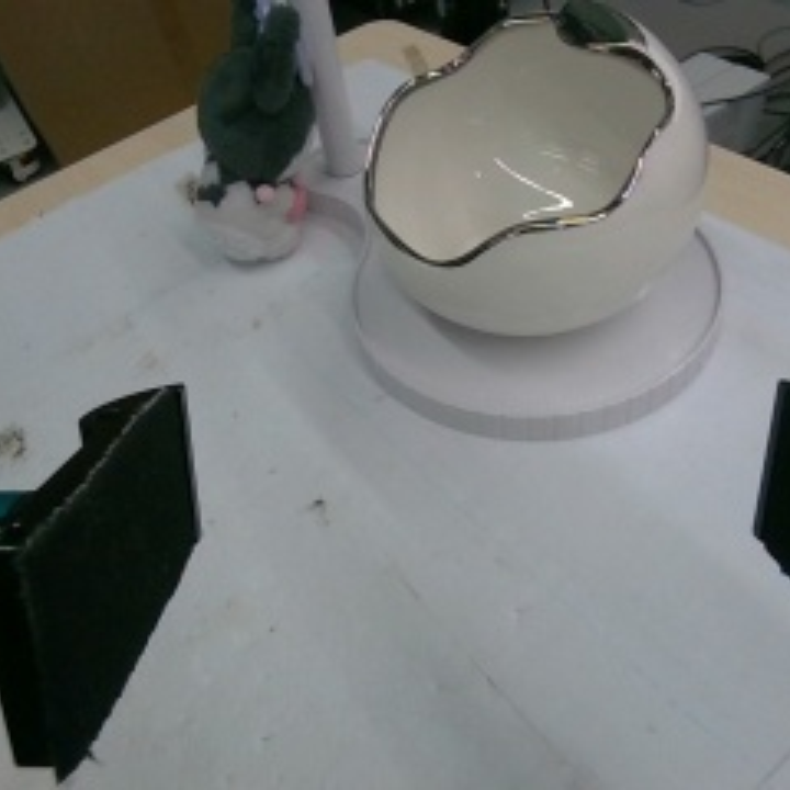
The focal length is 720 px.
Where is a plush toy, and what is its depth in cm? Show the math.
Pixel: (248, 195)
Opposite edges: (198, 125), (306, 134)
Apparent size = sqrt((306 - 198)^2 + (134 - 125)^2) = 108 px
Real size ≈ 5.2 cm
Depth = focal length * real size / apparent size = 720 * 5.2 / 108 = 34.7 cm
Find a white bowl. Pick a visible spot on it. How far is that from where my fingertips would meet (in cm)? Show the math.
Where the fingertips would meet: at (457, 436), depth ≈ 11.2 cm
White bowl: at (534, 179), depth ≈ 33.4 cm
Ahead = object depth - fingertip depth = 33.4 - 11.2 = 22.2 cm
Right of the fingertips ≈ 5.4 cm
Down from the fingertips ≈ -10.7 cm
Straight-line distance = sqrt(ahead^2 + right^2 + down^2) = sqrt(22.2^2 + 5.4^2 + (-10.7)^2) = 25.2 cm
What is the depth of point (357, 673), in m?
0.236
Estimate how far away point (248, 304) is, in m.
0.367
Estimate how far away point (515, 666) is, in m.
0.230
